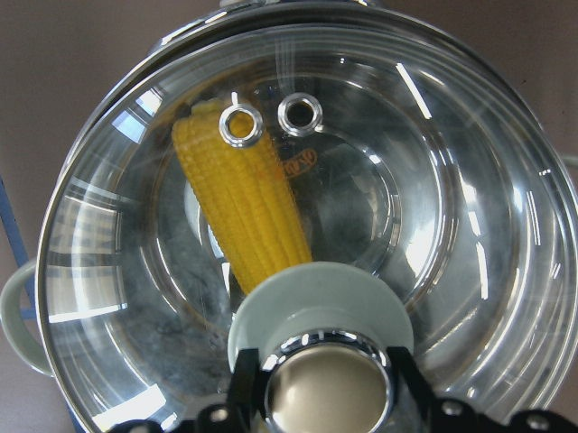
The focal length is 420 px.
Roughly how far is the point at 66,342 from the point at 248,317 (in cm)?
10.0

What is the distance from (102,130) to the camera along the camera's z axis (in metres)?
0.179

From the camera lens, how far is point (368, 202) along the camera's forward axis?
0.873 ft

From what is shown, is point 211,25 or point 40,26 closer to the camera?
point 211,25

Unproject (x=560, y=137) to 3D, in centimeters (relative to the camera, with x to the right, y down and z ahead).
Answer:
(20.1, -5.8, 31.4)

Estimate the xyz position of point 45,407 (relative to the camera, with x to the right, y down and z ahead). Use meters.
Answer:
(-0.220, 0.171, 0.366)

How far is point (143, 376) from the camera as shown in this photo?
8.66 inches

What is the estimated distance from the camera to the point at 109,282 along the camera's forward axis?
21.7 cm

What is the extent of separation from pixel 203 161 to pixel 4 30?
7.27 inches

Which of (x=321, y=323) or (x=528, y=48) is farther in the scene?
(x=528, y=48)

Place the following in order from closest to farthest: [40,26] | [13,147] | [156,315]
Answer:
[156,315] < [40,26] < [13,147]

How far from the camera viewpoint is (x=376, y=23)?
0.547 feet

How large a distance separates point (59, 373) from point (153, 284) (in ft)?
0.206

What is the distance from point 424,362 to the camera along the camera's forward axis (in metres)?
0.245

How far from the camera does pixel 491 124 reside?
0.630 ft

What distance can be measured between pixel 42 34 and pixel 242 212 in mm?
192

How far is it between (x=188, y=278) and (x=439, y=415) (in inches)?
6.70

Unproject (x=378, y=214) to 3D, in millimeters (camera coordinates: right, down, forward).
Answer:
(54, 0, 267)

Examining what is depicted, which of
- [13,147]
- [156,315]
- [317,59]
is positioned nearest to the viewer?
[317,59]

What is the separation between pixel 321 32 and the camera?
17.1cm

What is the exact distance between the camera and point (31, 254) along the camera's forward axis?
0.323m

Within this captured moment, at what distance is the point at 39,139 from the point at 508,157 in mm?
301

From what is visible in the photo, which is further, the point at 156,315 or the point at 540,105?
the point at 540,105
